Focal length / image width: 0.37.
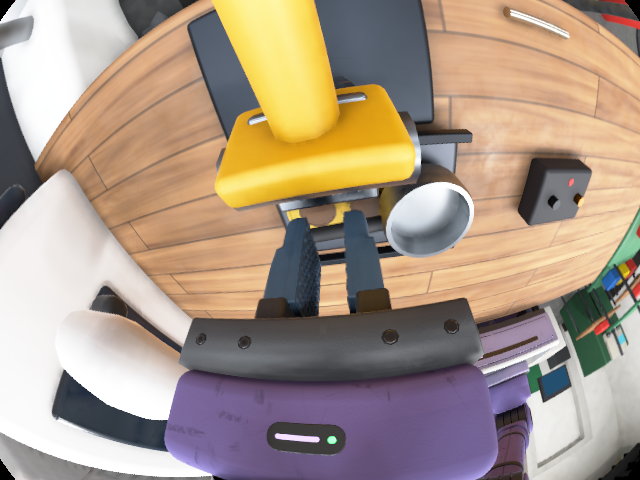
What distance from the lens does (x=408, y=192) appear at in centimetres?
21.0

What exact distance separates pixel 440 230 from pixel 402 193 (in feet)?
0.343

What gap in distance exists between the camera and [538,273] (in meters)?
0.432

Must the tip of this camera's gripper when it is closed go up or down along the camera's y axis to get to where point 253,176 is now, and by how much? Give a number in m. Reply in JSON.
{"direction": "up", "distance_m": 0.021}

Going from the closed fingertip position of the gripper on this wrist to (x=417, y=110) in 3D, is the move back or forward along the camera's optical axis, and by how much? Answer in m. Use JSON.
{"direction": "forward", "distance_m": 0.076}

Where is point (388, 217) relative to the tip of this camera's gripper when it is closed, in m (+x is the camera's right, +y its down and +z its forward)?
(0.063, -0.023, 0.100)

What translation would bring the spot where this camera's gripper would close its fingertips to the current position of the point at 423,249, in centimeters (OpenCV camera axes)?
(12.3, 1.2, 14.0)

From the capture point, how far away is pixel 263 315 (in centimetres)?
7.8

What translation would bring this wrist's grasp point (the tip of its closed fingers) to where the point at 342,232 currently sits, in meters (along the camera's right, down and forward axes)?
(0.019, -0.009, 0.127)

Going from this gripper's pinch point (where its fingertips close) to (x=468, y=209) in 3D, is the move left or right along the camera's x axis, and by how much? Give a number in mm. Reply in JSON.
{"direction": "right", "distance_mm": 158}

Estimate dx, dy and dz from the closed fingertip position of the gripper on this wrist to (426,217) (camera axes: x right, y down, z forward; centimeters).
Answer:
(12.4, -2.8, 13.5)

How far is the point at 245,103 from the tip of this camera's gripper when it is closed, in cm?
18.5

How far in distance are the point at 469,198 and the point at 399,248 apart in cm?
9.9

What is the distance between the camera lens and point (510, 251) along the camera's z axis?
37.8 centimetres

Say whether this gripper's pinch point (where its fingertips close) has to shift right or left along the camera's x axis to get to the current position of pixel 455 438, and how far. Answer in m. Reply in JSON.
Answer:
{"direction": "right", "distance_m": 0.024}

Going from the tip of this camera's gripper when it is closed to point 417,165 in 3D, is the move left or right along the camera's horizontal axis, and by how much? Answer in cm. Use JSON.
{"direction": "right", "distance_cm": 3.0}

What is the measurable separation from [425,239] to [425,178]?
0.103 m

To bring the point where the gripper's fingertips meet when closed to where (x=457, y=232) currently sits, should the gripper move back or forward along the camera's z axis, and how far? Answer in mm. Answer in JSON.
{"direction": "forward", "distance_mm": 118}

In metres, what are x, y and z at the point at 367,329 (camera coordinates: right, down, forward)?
(0.013, 0.025, 0.061)

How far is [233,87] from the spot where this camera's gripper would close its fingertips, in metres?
0.197
